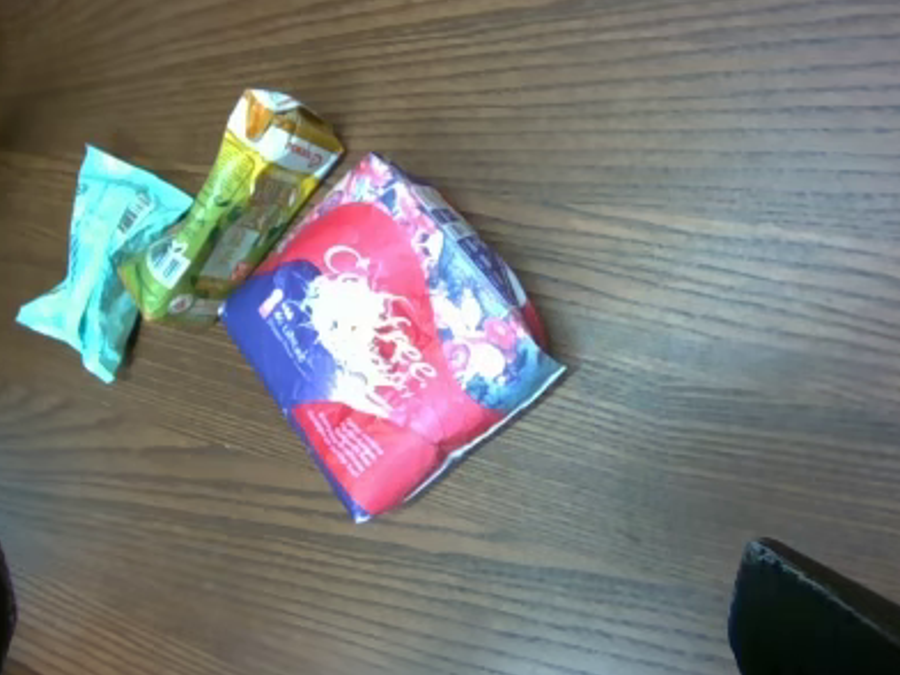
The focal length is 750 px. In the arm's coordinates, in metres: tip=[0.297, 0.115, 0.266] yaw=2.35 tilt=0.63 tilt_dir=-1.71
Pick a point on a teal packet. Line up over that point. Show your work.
Teal packet: at (132, 205)
Spot straight below the gripper: (612, 411)
Offset right in the image ≈ -0.271 m
Offset up in the image ≈ 0.114 m
Image right, in the arm's axes = (cos(yaw), sin(yaw)) = (cos(2.35), sin(2.35)) = (-0.703, 0.711)
Image up, in the arm's axes = (-sin(yaw), cos(yaw)) = (-0.711, -0.703)
Move = offset right · image right + offset up · image up = -0.271 · (-0.703, 0.711) + 0.114 · (-0.711, -0.703) = (0.109, -0.273) m
New position = tip + move = (0.297, 0.115) + (0.109, -0.273) = (0.406, -0.158) m
Length of the move = √(0.109² + (-0.273)²) = 0.294 m
Already lined up (within 0.02 m)? 0.294 ≥ 0.02, so no
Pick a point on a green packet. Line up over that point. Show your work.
Green packet: at (278, 154)
Spot straight below the gripper: (612, 411)
Offset right in the image ≈ -0.156 m
Offset up in the image ≈ 0.127 m
Image right, in the arm's axes = (cos(yaw), sin(yaw)) = (cos(2.35), sin(2.35)) = (-0.703, 0.711)
Image up, in the arm's axes = (-sin(yaw), cos(yaw)) = (-0.711, -0.703)
Move = offset right · image right + offset up · image up = -0.156 · (-0.703, 0.711) + 0.127 · (-0.711, -0.703) = (0.019, -0.200) m
New position = tip + move = (0.297, 0.115) + (0.019, -0.200) = (0.316, -0.085) m
Length of the move = √(0.019² + (-0.200)²) = 0.201 m
Already lined up (within 0.02 m)? 0.201 ≥ 0.02, so no
